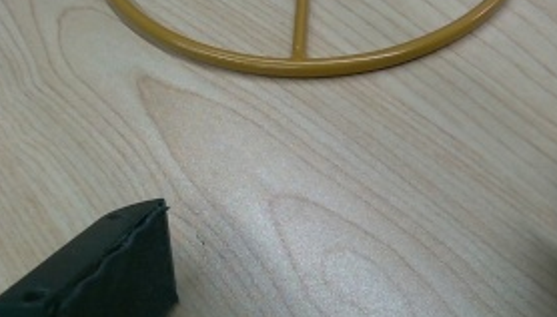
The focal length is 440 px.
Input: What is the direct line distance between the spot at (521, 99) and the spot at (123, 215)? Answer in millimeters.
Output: 106 mm
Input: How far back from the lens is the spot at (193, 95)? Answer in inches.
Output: Looks like 5.1 in.
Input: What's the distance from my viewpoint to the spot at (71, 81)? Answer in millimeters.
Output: About 137 mm from the camera.
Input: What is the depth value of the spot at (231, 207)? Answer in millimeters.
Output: 109 mm from the camera.
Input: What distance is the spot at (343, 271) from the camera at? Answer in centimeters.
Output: It's about 9.7 cm away.
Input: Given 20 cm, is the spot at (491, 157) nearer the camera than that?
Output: Yes.
